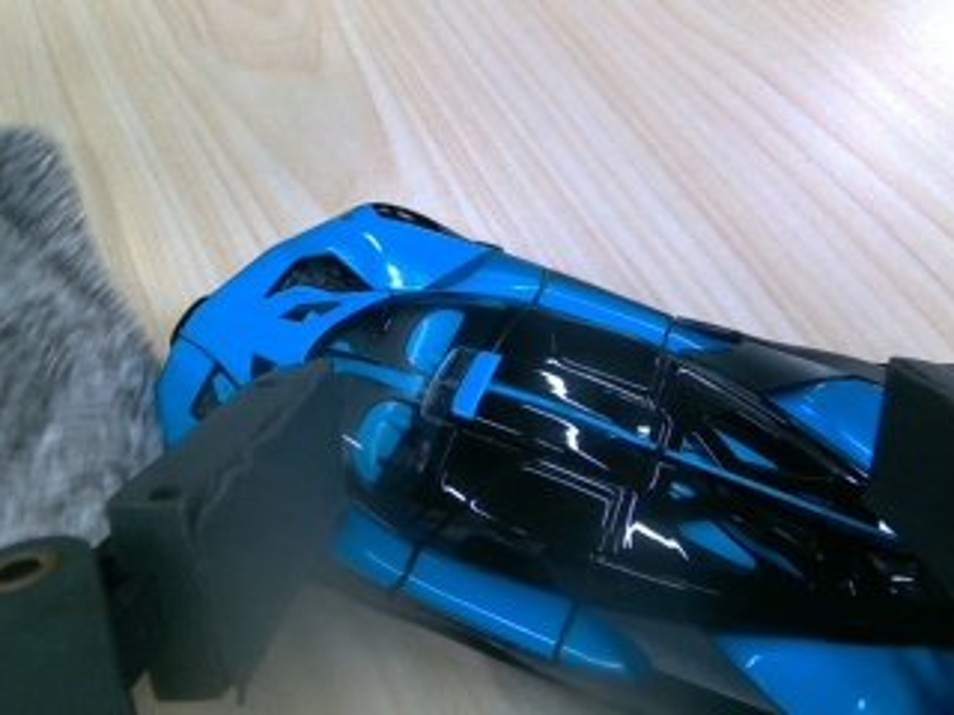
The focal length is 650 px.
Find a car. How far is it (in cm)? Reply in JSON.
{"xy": [606, 454], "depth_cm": 8.7}
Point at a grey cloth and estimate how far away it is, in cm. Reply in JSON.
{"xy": [40, 433], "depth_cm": 11.3}
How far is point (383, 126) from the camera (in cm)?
17.3
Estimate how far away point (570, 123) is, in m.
0.18
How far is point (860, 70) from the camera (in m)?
0.19
